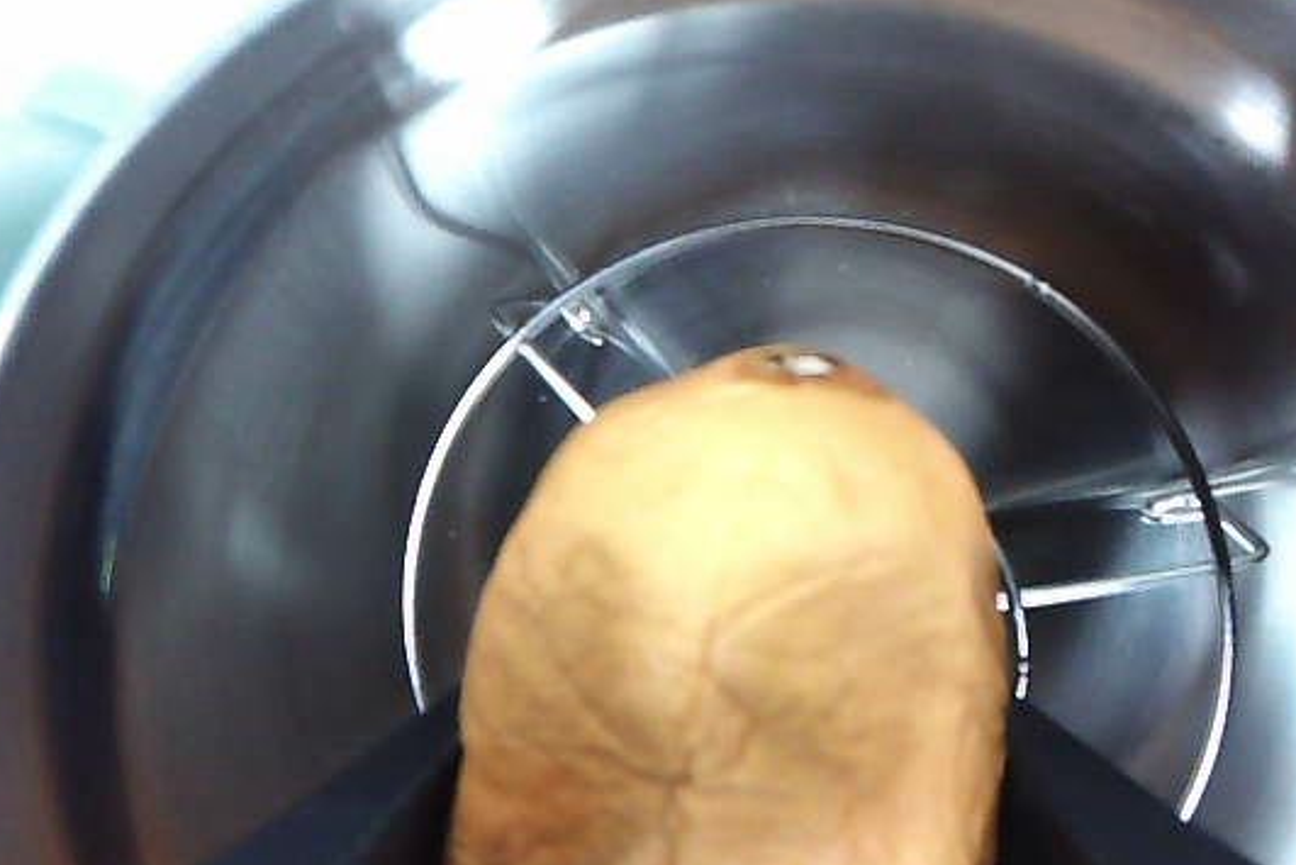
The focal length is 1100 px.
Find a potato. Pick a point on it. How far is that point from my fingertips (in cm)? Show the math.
Where the fingertips would meet: at (729, 703), depth ≈ 12.3 cm
Potato: at (736, 688), depth ≈ 8.7 cm
Forward = object depth - fingertip depth = 8.7 - 12.3 = -3.6 cm
Right of the fingertips ≈ 0.0 cm
Down from the fingertips ≈ -1.0 cm
Straight-line distance = √(forward² + right² + down²) = √((-3.6)² + 0.0² + (-1.0)²) = 3.7 cm
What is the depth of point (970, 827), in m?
0.092
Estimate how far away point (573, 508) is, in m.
0.092
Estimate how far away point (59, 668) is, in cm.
12.5
